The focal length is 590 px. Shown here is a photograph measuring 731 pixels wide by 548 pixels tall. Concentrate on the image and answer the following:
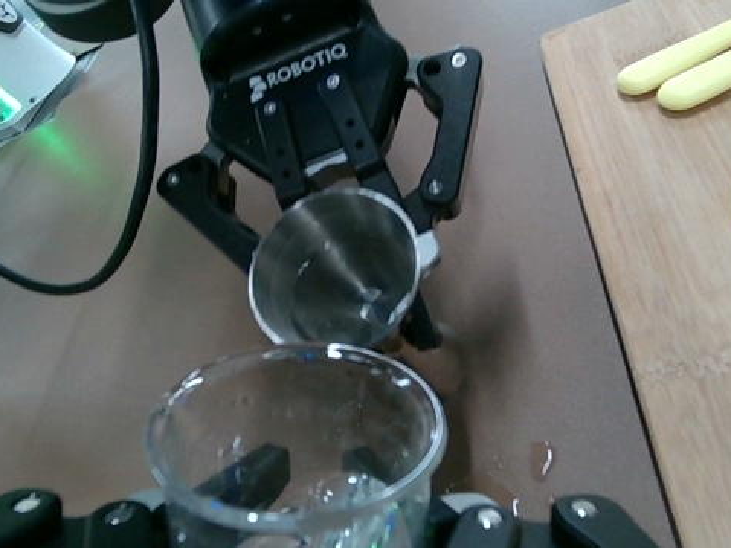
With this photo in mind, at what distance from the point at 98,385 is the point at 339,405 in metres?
0.301

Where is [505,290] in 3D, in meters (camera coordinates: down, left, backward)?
(0.008, -0.067, -0.285)

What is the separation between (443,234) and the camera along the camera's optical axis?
0.326 m

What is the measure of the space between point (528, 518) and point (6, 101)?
2.858 ft

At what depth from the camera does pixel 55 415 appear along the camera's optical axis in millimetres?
389

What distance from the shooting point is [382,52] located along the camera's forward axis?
204 mm

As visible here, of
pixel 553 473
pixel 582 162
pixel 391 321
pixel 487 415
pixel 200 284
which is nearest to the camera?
pixel 391 321

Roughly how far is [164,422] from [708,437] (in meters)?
0.170

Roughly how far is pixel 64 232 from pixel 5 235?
11.6 cm

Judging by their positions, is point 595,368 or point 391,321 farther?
point 595,368

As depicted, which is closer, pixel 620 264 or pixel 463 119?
pixel 463 119

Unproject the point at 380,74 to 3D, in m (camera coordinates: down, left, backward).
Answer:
(-0.070, -0.005, -0.203)

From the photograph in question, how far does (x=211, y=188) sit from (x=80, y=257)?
0.348 metres

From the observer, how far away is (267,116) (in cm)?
21.0

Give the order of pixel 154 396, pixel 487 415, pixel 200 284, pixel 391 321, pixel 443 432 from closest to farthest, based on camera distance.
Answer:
pixel 443 432 → pixel 391 321 → pixel 487 415 → pixel 154 396 → pixel 200 284

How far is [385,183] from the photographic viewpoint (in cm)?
19.5

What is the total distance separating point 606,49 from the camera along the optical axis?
325mm

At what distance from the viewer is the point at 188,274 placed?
41.6 cm

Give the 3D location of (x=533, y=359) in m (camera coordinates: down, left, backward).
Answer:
(0.037, -0.072, -0.257)

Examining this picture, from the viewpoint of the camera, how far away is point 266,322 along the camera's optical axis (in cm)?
18.1

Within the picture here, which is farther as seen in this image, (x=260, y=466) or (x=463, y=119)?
(x=463, y=119)

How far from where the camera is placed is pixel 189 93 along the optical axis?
2.007 feet

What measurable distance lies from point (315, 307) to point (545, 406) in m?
0.112
